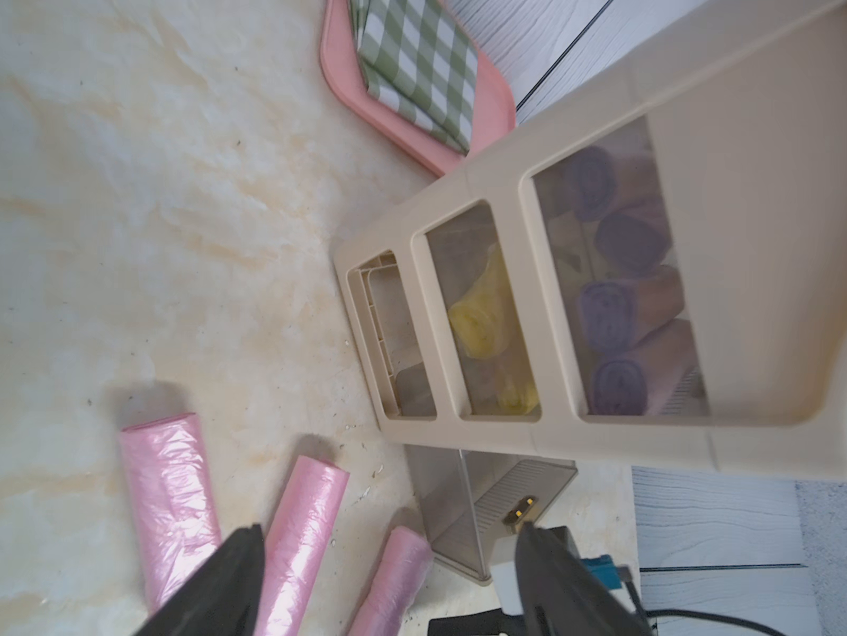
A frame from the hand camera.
> What left-right shift would put the TCP in line with the pink roll at pixel [161, 447]? Give it in centimeters.
11.0 left
> Compute the displacement from the fingertips to the green checked cloth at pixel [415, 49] in the end-effector frame. Give it in centimeters.
3.9 right, 17.1 up and 40.2 forward
> Teleop check — nudging the hand 12 cm forward, would it still be short of the pink roll at pixel [161, 447]? (yes/no)
No
